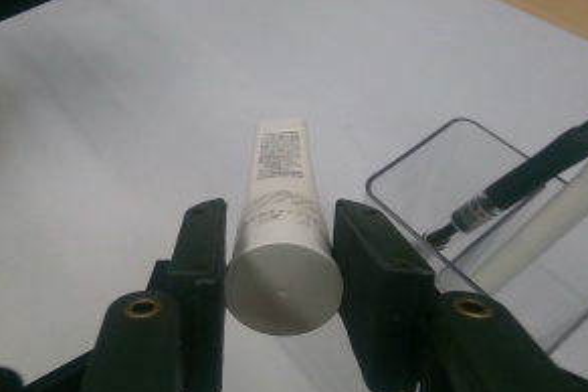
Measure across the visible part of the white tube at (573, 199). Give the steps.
Physical size ≈ 1.3 cm
Edge pixels: (562, 188), (587, 214)
Apparent size = sqrt((587 - 562)^2 + (214 - 188)^2) = 36 px
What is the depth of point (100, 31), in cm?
42.5
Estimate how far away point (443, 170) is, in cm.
20.5
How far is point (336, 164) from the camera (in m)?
0.309
